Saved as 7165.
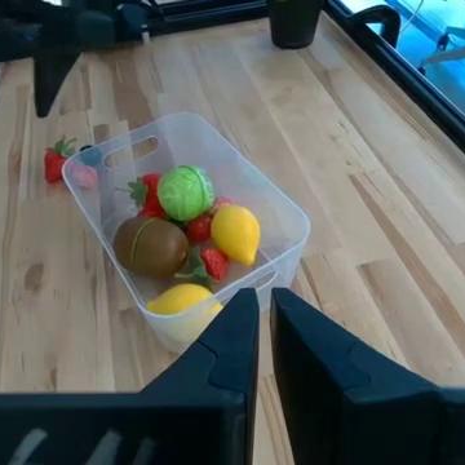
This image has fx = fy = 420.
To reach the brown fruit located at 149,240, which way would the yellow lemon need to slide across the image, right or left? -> left
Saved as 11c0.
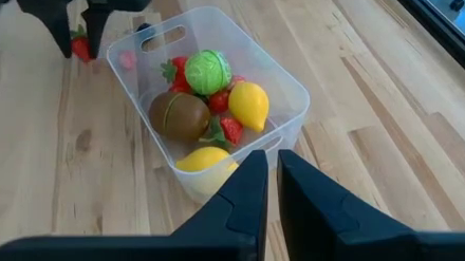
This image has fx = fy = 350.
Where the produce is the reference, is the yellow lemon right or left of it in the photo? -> right
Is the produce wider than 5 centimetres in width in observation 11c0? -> yes
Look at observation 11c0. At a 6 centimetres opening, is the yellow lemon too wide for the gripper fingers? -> no
